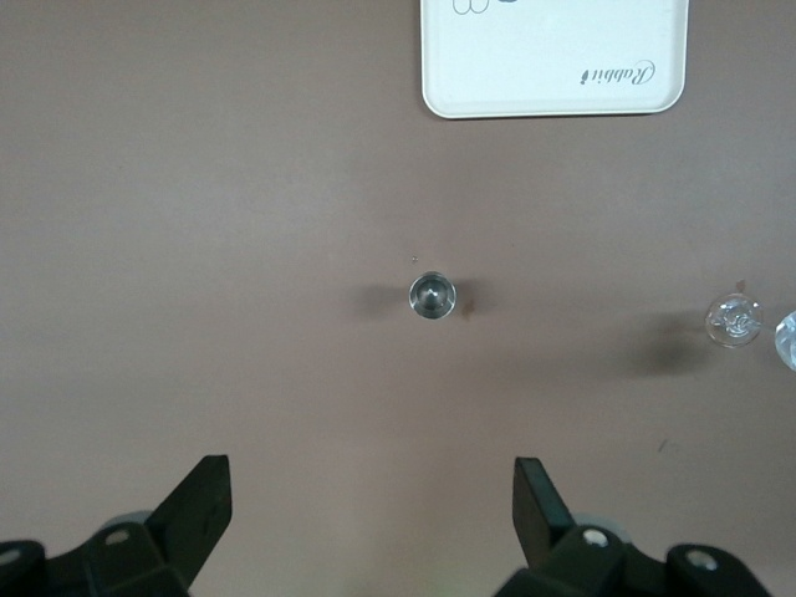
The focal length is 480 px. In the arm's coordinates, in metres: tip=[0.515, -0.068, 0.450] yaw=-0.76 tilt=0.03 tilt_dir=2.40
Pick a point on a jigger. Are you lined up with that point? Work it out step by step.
Jigger: at (430, 295)
Going straight down, the gripper lands at: (406, 320)
Offset right in the picture ≈ 0.031 m
Offset up in the picture ≈ 0.035 m
Picture right, in the arm's axes = (cos(yaw), sin(yaw)) = (cos(-0.76), sin(-0.76)) = (0.725, -0.689)
Picture up, in the arm's axes = (-sin(yaw), cos(yaw)) = (0.689, 0.725)
Move = offset right × picture right + offset up × picture up = 0.031 × (0.725, -0.689) + 0.035 × (0.689, 0.725) = (0.047, 0.004) m
Target = tip + move = (0.515, -0.068) + (0.047, 0.004) = (0.562, -0.064) m
Distance to move = √(0.047² + 0.004²) = 0.047 m
Lined up (within 0.02 m)? 0.047 ≥ 0.02, so no
